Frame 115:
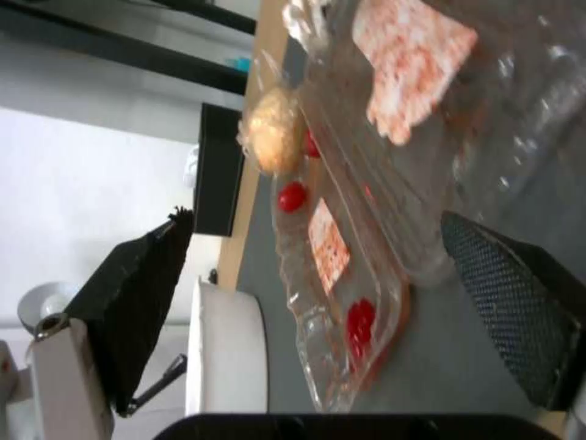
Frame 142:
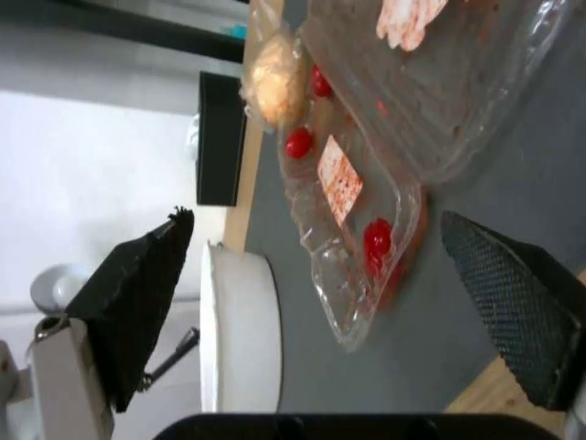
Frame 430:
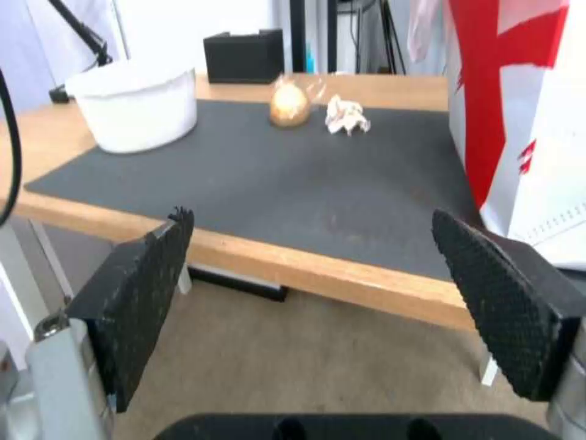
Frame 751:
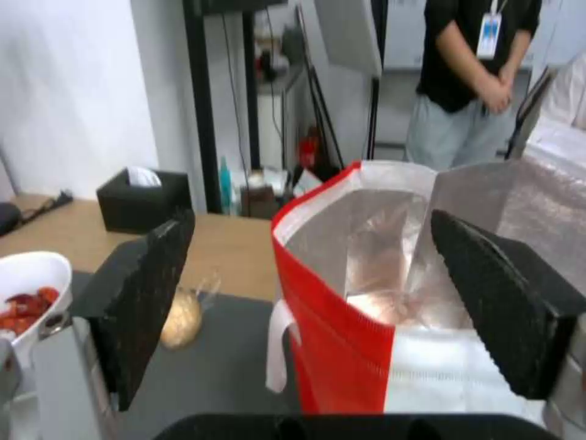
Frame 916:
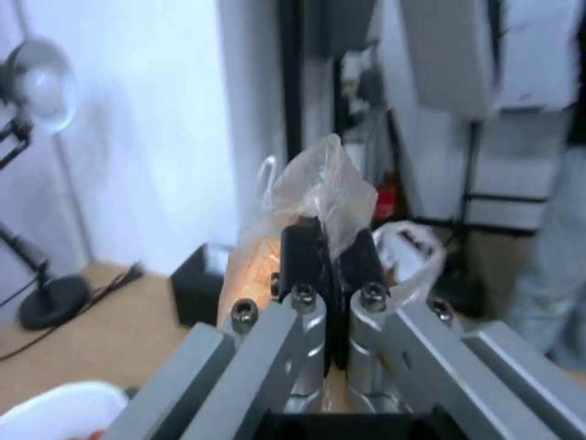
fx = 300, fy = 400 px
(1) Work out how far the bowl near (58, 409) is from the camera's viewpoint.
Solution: 412 millimeters
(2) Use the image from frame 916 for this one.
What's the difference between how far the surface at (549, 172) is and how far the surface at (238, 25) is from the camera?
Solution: 1573 millimeters
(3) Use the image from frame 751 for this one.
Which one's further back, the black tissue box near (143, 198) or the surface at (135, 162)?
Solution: the surface at (135, 162)
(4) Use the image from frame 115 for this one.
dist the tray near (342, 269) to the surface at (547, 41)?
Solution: 158 millimeters
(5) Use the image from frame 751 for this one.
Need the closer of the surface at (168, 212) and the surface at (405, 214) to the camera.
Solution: the surface at (405, 214)
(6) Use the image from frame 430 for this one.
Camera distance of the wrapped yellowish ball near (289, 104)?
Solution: 548 millimeters
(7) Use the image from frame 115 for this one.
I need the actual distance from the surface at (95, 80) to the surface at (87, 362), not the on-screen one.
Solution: 864 millimeters
